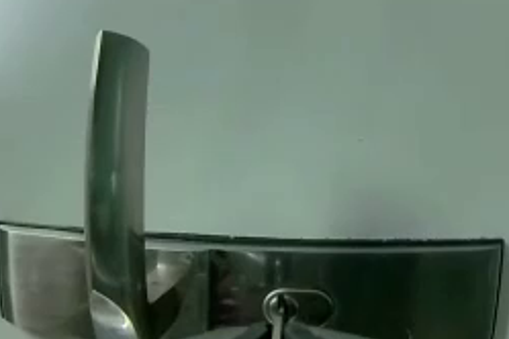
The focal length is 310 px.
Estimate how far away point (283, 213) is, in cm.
17.1
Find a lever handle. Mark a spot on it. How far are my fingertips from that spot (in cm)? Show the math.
Where the fingertips would meet: pixel (263, 320), depth ~ 10.7 cm
Lever handle: pixel (117, 180), depth ~ 10.8 cm
Ahead = object depth - fingertip depth = 10.8 - 10.7 = 0.1 cm
Right of the fingertips ~ -5.5 cm
Down from the fingertips ~ -5.1 cm
Total distance = sqrt(ahead**2 + right**2 + down**2) = sqrt(0.1**2 + (-5.5)**2 + (-5.1)**2) = 7.5 cm
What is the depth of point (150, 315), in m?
0.127
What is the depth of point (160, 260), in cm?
15.5
